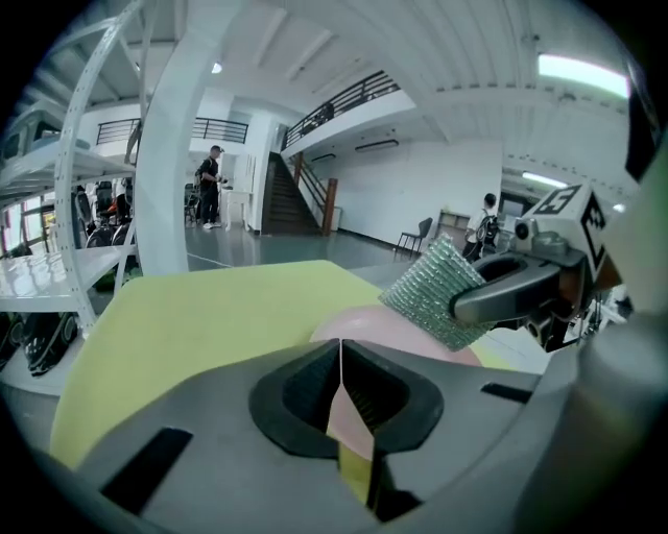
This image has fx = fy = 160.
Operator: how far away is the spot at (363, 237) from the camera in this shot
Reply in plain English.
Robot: It's 14 feet away.
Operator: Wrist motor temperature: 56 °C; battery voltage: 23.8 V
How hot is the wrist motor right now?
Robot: The wrist motor is at 56 °C.
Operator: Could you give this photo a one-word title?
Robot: Workshop
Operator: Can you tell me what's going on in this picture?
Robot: A robot gripper holds a sparkly green sponge-like pad over a pink round object on a yellow-green tabletop, in a large white-walled room with people in the background.
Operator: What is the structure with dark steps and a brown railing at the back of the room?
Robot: A staircase
